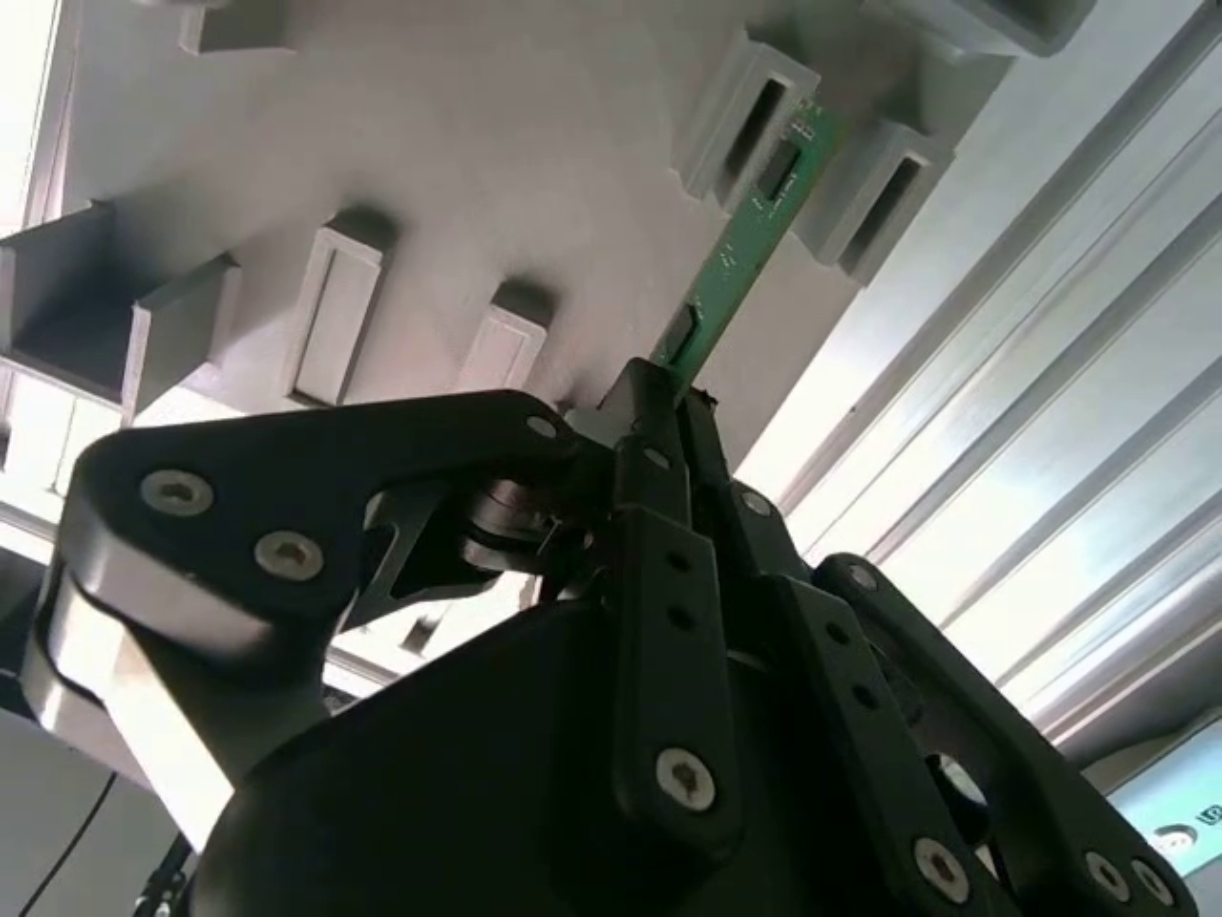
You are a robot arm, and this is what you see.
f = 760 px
Input: how long is the visible green strip
In inches, please.
Output: It's about 2.4 in long.
Input: How far does the visible green strip lie from the point of view of this shot, in inches?
Output: 6.1 in or so.
